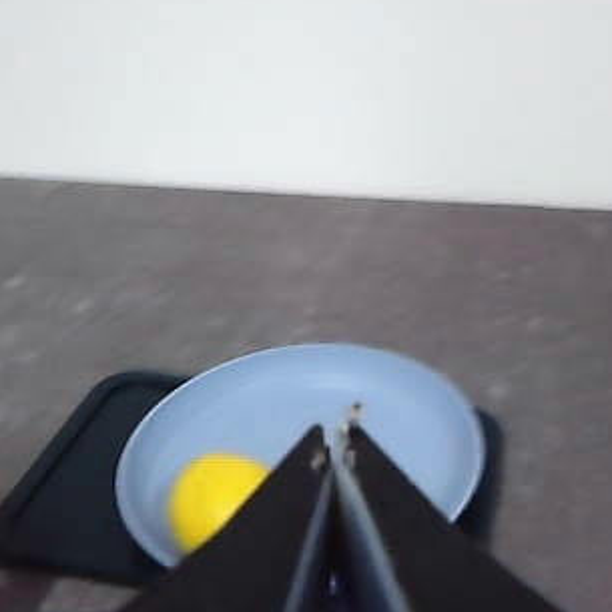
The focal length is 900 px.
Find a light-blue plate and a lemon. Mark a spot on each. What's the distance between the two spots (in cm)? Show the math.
Light-blue plate: pixel (249, 406), depth: about 55.3 cm
Lemon: pixel (209, 488), depth: about 43.5 cm
Offset across the image: about 2.4 cm
Depth offset = 55.3 - 43.5 = 11.8 cm
Straight-line distance = sqrt(offset across the image^2 + depth offset^2) = sqrt(2.4^2 + 11.8^2) = 12.0 cm
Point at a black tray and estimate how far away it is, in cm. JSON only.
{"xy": [59, 522], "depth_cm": 49.7}
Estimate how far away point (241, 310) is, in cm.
68.0
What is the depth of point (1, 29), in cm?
85.5
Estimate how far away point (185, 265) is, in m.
0.743
